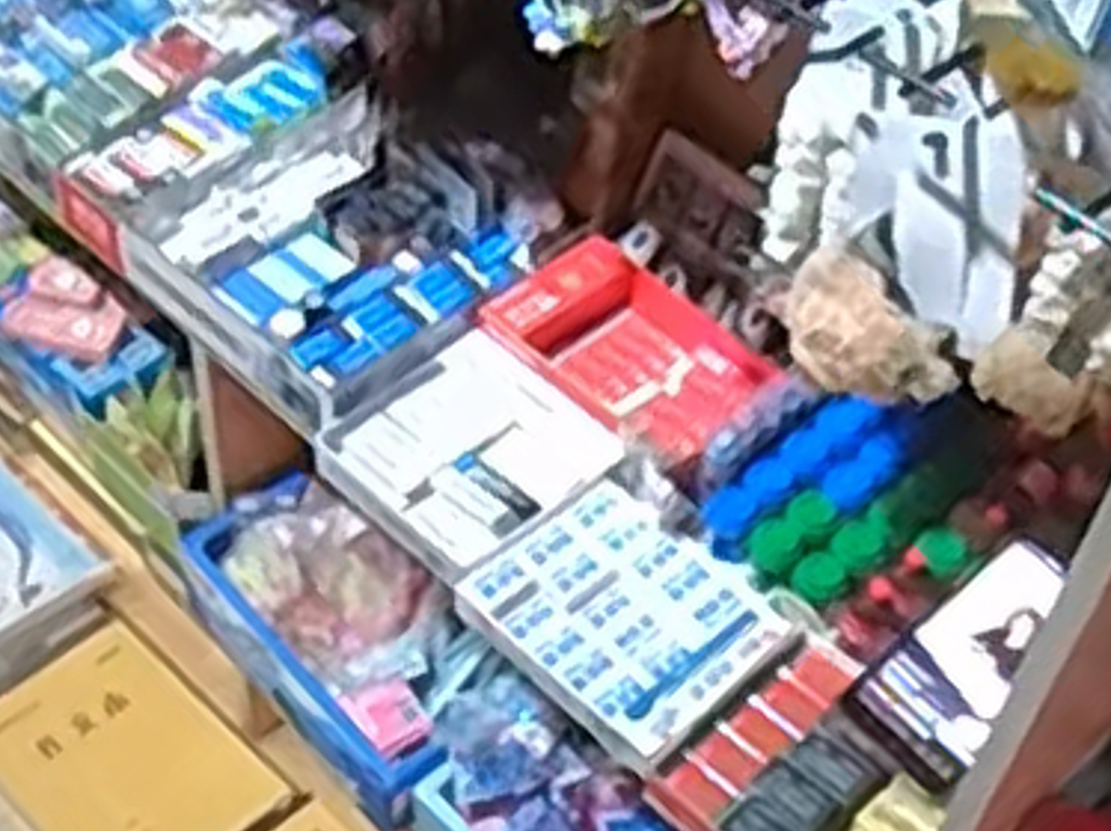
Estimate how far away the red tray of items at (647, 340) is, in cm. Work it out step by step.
Edge pixels: (533, 269), (735, 431)
True size ≈ 16.1 cm
Apparent size = sqrt((735 - 533)^2 + (431 - 269)^2) = 259 px
Focal length ≈ 1780 px
Depth = focal length * true size / apparent size = 1780 * 16.1 / 259 = 110.6 cm
